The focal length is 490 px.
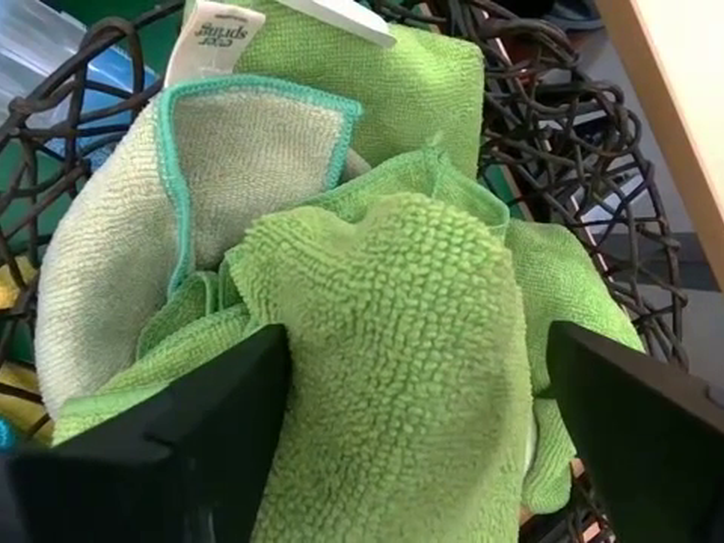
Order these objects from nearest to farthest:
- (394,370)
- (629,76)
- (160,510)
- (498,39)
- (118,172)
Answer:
1. (160,510)
2. (394,370)
3. (118,172)
4. (498,39)
5. (629,76)

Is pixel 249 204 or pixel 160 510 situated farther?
pixel 249 204

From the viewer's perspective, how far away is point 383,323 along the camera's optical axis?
9.9cm

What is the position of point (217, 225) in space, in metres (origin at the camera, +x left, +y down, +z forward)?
(0.050, -0.016, 0.173)

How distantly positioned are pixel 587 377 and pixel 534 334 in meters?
0.147

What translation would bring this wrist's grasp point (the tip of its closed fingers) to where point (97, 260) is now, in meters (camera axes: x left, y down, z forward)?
(0.094, -0.022, 0.042)

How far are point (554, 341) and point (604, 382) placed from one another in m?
0.020

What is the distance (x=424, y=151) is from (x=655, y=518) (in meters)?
0.158

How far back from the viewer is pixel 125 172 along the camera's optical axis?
0.147 m

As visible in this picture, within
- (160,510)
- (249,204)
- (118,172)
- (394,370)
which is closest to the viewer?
(160,510)

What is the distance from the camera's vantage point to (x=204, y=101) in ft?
0.505

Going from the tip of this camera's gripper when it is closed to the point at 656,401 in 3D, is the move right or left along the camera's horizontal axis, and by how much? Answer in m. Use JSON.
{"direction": "right", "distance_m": 0.031}

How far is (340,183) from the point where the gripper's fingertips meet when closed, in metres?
0.107

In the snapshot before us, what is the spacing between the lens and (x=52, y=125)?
0.179 metres

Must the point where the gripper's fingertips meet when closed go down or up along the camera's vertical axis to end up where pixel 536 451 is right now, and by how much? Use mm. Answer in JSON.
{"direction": "down", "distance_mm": 58}

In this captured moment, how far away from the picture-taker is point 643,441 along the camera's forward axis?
0.074 m

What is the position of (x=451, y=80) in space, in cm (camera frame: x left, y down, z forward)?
(-3.5, -7.5, 19.2)

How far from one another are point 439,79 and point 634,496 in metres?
0.159

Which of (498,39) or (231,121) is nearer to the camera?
(231,121)

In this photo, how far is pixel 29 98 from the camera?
15.5cm

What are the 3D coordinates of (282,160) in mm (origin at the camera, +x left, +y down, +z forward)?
(29, -40, 178)

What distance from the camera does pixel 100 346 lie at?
0.536ft

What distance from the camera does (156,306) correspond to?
0.171m

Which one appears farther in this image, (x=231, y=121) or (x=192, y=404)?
(x=231, y=121)

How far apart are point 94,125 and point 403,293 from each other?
6.35 inches

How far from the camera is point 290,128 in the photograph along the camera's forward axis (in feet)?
0.575

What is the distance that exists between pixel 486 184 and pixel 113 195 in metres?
0.207
